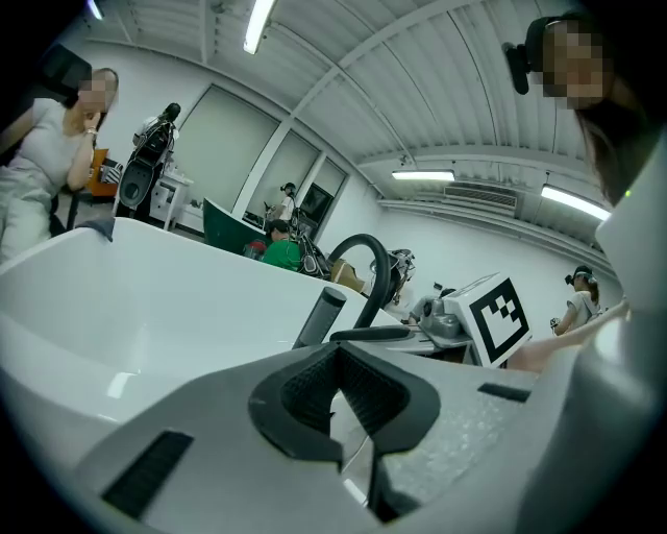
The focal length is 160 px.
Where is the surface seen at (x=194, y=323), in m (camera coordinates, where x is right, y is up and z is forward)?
(-0.623, -0.257, 0.534)

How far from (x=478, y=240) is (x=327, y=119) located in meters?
3.743

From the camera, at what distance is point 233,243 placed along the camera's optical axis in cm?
215.9

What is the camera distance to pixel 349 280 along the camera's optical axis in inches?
116.19

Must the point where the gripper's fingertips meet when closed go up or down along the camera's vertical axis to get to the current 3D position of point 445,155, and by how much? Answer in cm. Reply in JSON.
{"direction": "up", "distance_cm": 166.6}

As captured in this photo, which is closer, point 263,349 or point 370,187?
point 263,349

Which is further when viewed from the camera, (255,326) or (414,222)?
(414,222)

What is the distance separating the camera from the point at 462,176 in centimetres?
209.4

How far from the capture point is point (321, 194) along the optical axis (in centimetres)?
346.0

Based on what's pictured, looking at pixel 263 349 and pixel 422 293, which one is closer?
pixel 263 349

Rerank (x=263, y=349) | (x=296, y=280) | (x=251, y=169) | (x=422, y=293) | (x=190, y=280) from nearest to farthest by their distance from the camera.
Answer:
(x=190, y=280) → (x=263, y=349) → (x=296, y=280) → (x=251, y=169) → (x=422, y=293)

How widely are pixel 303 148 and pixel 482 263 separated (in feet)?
14.056

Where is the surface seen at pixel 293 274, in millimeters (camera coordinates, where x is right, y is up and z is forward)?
(-255, -55, 932)

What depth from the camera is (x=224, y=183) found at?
2.340 meters

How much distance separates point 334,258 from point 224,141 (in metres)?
3.372

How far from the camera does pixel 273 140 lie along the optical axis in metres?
2.402

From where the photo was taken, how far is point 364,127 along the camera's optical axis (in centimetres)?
220.8

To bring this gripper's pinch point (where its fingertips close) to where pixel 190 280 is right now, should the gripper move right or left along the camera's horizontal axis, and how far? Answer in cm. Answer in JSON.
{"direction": "left", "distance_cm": 63.4}

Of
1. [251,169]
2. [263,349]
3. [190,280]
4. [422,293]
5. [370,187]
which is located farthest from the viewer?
[370,187]

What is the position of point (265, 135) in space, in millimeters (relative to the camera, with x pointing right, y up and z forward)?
(-1343, 2504, 2350)

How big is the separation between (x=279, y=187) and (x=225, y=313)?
3.019 m

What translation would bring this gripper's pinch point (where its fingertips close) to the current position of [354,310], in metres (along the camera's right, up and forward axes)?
(0.141, -0.290, 1.067)

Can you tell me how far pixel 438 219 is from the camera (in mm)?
3184

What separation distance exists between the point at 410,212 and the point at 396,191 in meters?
0.663

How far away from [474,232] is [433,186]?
4.247 feet

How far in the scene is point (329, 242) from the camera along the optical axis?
3.785 m

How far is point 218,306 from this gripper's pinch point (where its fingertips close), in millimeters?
766
